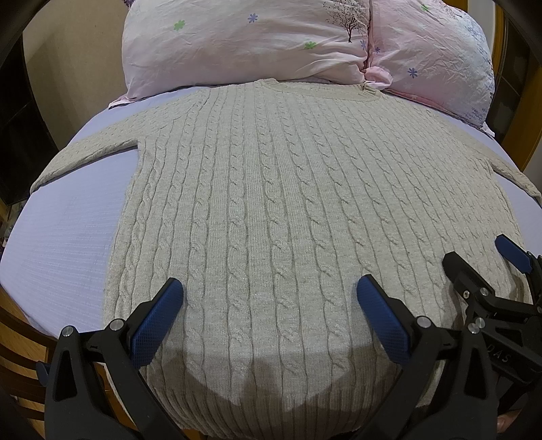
Operator: closer to camera: the spot at pixel <170, 183> or the spot at pixel <331, 261>? Reply in plain English.
Robot: Going with the spot at pixel <331, 261>.
Operator: How far into the scene is the spot at pixel <305, 114>, counting from the camera? Measure in inches. Reply in plain English.
Robot: Looks like 9.3 inches.
Operator: In this picture, how far from the camera is the spot at pixel <208, 234>? Measure in inches. Reply in plain English.
Robot: It's roughly 5.2 inches from the lens.
